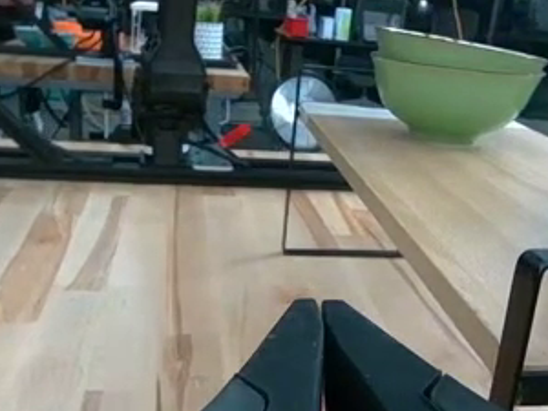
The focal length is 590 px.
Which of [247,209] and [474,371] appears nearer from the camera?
[474,371]

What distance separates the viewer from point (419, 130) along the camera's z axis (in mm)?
447

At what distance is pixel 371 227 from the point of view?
66.9cm

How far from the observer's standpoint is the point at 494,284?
0.209 metres

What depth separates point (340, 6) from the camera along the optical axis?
3393 mm

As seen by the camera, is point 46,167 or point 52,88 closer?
point 46,167

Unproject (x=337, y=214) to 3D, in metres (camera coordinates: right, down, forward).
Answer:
(0.074, 0.011, 0.697)

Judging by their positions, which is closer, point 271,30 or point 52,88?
point 52,88

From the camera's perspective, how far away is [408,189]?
1.029 feet

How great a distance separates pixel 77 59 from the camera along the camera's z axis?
1671 millimetres

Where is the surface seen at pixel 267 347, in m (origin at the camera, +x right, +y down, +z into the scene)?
(-0.001, 0.020, 0.083)

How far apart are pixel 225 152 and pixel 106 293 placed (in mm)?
350

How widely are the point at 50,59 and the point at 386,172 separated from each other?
1533mm

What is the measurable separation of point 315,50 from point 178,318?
3.150m

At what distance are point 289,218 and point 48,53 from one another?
1325 mm

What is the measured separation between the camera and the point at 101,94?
1.774 meters

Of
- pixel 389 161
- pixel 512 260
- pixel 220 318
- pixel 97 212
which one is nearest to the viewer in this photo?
pixel 512 260

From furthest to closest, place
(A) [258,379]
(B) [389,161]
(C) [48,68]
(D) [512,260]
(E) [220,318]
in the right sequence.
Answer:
(C) [48,68]
(E) [220,318]
(B) [389,161]
(D) [512,260]
(A) [258,379]

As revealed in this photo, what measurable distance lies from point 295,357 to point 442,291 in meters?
0.143

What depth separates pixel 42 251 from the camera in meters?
0.540

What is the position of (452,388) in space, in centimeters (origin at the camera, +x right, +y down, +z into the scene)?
(2.2, 2.2, 7.1)

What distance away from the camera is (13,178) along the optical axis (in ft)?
2.345

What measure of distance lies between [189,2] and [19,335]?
41.7 centimetres
